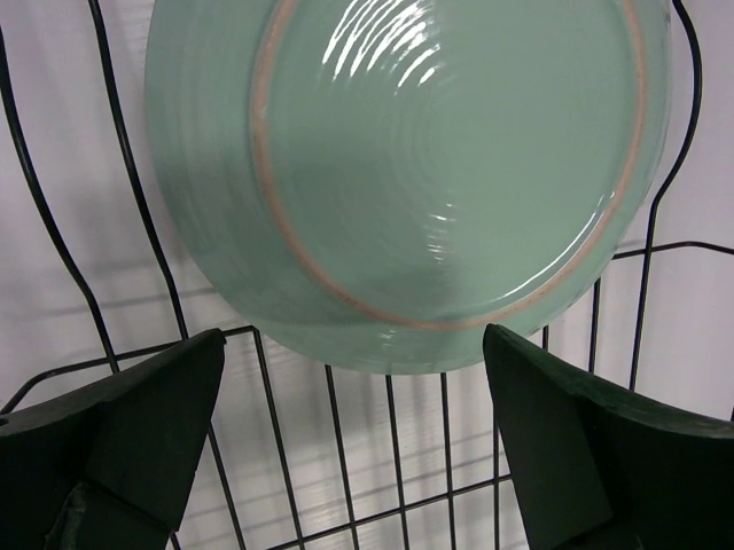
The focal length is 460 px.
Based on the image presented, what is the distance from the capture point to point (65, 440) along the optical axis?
7.2 cm

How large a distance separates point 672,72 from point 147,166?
23.6 centimetres

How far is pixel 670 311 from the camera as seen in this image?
10.59 inches

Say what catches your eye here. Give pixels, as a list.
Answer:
- mint green plate (436, 172)

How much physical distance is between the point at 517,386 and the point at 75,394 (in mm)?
102

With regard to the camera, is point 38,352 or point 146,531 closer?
point 146,531

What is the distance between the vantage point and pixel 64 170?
0.534ft

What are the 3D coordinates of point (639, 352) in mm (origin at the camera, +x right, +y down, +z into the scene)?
(164, 45, 273)

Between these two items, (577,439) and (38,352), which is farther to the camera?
(38,352)

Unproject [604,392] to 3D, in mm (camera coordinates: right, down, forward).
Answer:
(46, 23, 89)

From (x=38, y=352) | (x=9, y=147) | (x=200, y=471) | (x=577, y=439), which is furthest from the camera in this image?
(x=200, y=471)

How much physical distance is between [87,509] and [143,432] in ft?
0.066

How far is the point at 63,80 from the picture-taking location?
0.155 m

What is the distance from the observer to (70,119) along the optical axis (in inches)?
6.25

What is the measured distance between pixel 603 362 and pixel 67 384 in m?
0.277

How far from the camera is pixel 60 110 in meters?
0.157

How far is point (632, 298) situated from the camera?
0.845 feet

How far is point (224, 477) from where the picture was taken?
0.219 meters
